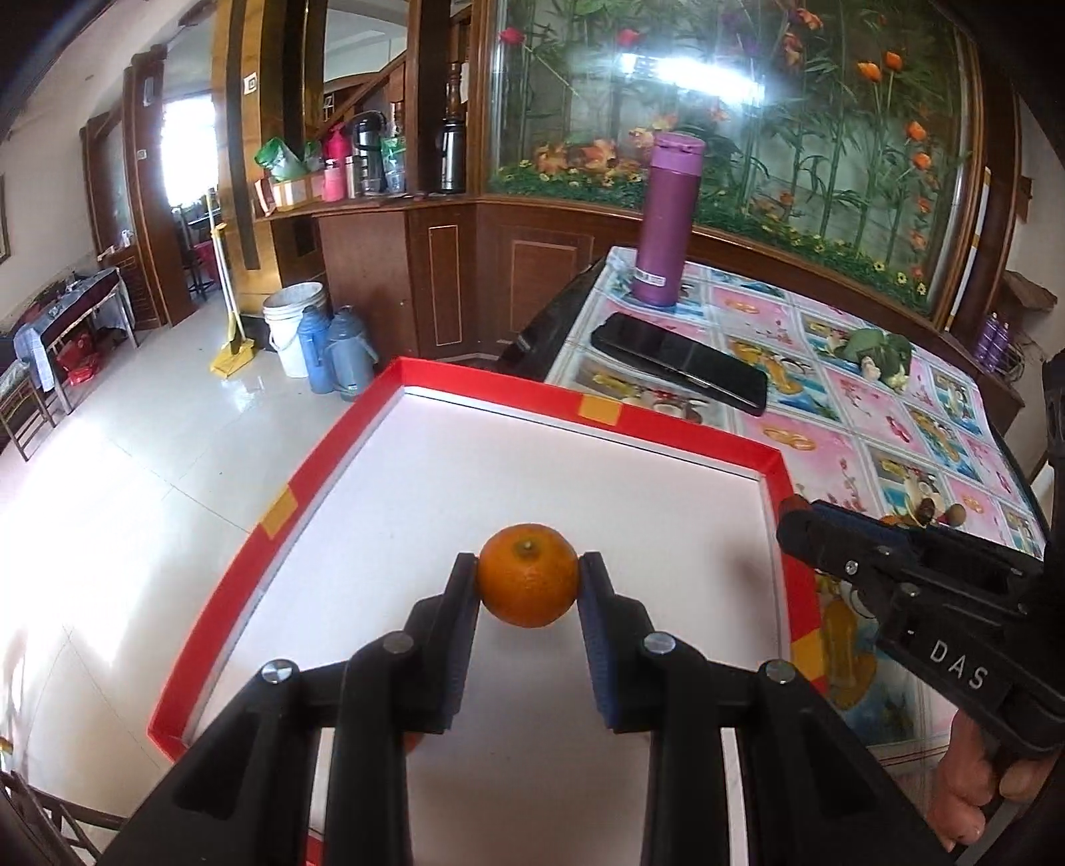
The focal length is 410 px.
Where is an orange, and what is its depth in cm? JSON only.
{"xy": [526, 566], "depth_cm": 11.3}
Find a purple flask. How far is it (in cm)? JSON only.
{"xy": [674, 176], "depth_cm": 35.7}
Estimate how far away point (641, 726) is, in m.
0.065
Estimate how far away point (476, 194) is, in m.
1.202
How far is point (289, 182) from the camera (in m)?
1.183
